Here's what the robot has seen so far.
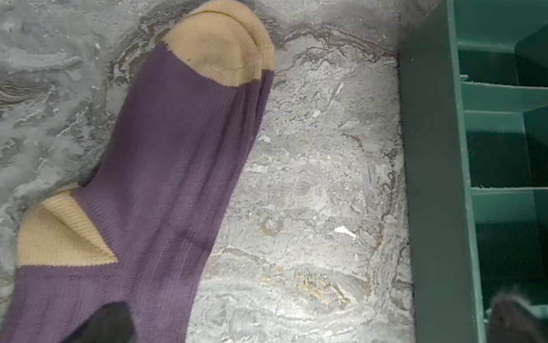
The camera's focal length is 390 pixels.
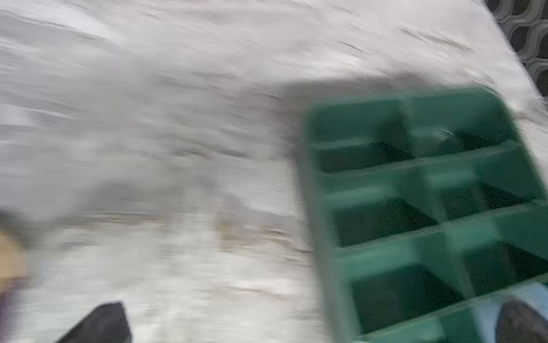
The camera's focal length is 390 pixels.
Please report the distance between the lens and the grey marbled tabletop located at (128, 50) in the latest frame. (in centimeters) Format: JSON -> {"value_cm": 43.4}
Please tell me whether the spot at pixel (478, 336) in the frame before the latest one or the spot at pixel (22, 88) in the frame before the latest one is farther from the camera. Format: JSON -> {"value": "spot at pixel (22, 88) in the frame before the latest one"}
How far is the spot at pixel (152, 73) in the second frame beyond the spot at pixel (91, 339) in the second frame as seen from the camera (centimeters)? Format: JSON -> {"value_cm": 33.5}
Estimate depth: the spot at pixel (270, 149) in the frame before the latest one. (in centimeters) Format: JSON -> {"value_cm": 27.2}
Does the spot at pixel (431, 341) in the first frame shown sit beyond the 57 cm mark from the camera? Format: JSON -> {"value": false}
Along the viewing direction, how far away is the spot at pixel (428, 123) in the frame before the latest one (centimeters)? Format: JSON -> {"value_cm": 24.0}
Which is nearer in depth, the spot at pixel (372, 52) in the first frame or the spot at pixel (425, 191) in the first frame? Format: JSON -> {"value": "spot at pixel (425, 191) in the first frame"}
